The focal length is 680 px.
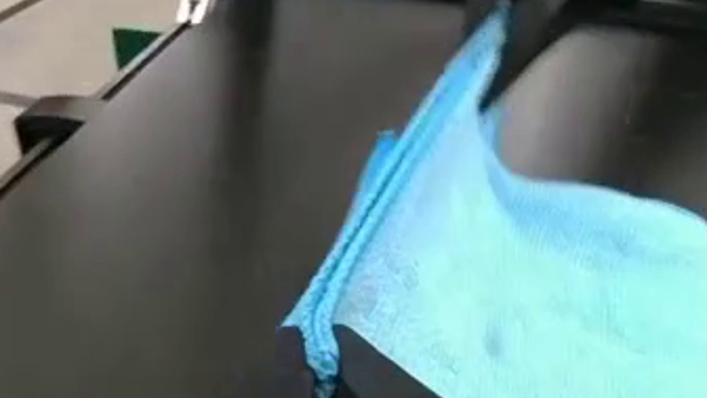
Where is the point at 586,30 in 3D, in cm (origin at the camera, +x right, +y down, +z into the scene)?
(15.6, -11.5, 50.5)

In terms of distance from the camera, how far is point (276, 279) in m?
0.27

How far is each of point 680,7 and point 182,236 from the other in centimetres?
40.4

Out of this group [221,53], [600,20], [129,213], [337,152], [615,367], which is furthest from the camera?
[600,20]

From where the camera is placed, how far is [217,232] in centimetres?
28.8

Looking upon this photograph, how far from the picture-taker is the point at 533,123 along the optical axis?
390 mm

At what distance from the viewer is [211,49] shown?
43.6 cm

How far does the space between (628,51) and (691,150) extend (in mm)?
122

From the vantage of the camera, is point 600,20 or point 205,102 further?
point 600,20

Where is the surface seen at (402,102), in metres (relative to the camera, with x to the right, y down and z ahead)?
(0.026, -0.054, 0.399)

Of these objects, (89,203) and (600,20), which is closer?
(89,203)

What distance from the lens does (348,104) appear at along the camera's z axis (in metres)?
0.39

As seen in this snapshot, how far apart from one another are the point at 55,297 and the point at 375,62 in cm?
26.0

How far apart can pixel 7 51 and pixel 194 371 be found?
245.3cm

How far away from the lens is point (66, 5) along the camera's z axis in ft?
8.78

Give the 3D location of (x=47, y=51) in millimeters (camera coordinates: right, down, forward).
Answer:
(-1087, -528, 2318)

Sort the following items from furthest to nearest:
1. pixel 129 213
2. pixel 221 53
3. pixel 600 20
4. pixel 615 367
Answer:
pixel 600 20
pixel 221 53
pixel 129 213
pixel 615 367

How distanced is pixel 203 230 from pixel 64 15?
2.63 meters

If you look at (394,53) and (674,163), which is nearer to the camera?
(674,163)

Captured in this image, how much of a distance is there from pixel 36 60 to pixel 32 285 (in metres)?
2.28

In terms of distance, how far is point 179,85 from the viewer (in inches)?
15.44

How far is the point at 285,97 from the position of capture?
15.37 inches

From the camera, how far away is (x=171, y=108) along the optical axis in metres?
0.37
